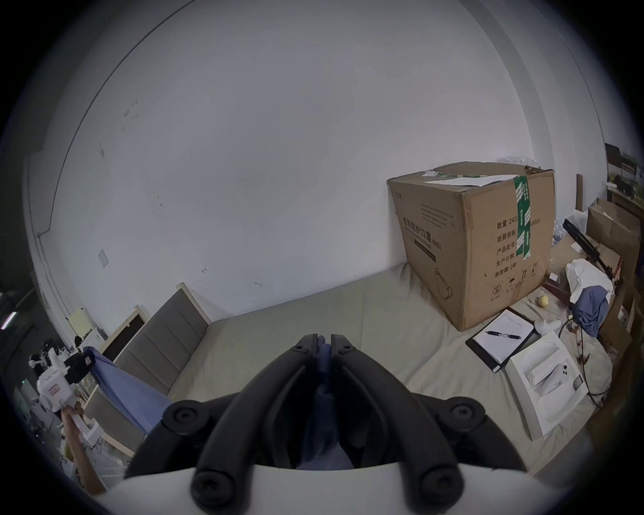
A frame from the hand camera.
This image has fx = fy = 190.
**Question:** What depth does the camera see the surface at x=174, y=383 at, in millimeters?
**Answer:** 738

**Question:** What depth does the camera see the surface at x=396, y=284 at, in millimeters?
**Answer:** 936

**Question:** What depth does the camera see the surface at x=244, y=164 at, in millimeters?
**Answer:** 876

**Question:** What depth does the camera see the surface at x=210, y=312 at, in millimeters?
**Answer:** 1271

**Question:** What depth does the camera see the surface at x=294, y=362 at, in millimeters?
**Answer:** 79

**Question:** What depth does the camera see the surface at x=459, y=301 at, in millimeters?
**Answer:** 514

